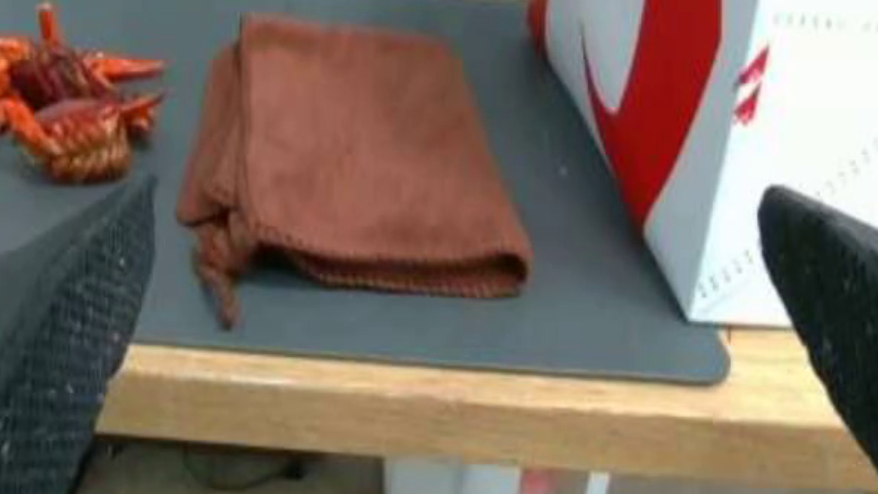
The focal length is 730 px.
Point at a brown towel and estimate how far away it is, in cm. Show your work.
Pixel: (340, 156)
Edge pixels: (185, 176), (487, 143)
Size in pixels = sqrt((487 - 185)**2 + (176 - 143)**2) = 304 px
Real size ~ 14.4 cm
Depth = focal length * real size / size in pixels = 730 * 14.4 / 304 = 34.6 cm
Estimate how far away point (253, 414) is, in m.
0.249
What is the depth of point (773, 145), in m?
0.259
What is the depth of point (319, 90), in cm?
38.9
